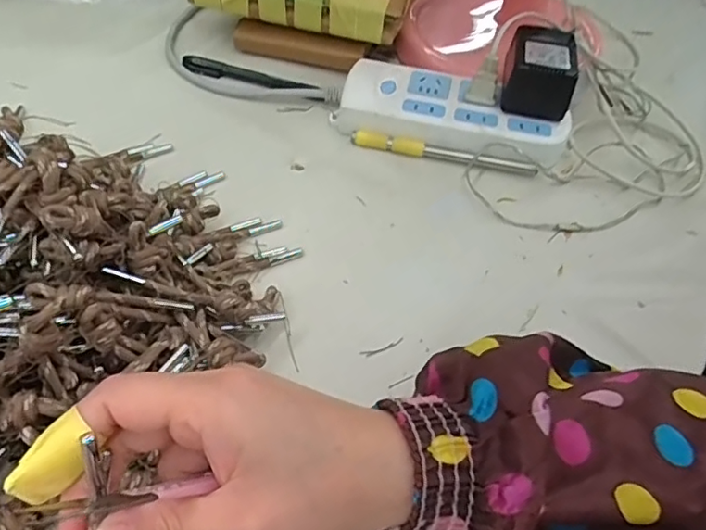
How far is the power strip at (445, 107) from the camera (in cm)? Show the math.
Edges: (342, 91), (571, 131)
Real size ≈ 19.4 cm
Size in pixels = √((571 - 342)² + (131 - 91)²) = 232 px
Focal length ≈ 580 px
Depth = focal length × real size / size in pixels = 580 × 19.4 / 232 = 48.5 cm
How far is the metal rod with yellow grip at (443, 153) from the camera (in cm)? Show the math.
Edges: (351, 137), (537, 170)
Real size ≈ 15.2 cm
Size in pixels = √((537 - 351)² + (170 - 137)²) = 189 px
Depth = focal length × real size / size in pixels = 580 × 15.2 / 189 = 46.6 cm
